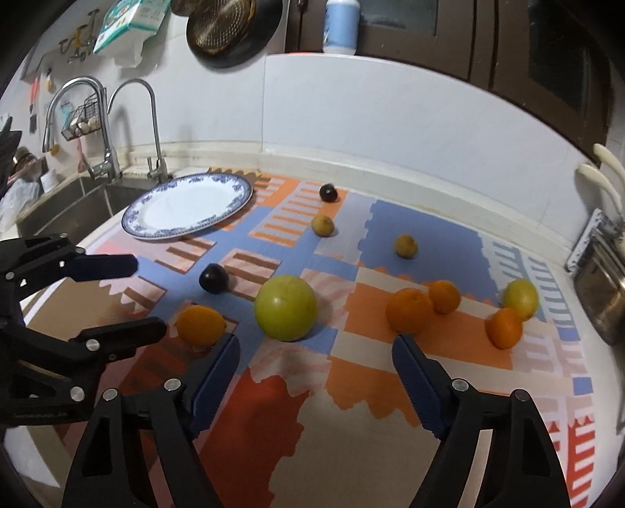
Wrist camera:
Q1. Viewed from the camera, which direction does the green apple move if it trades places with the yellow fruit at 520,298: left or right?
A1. Right

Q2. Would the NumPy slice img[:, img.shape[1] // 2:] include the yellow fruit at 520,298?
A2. Yes

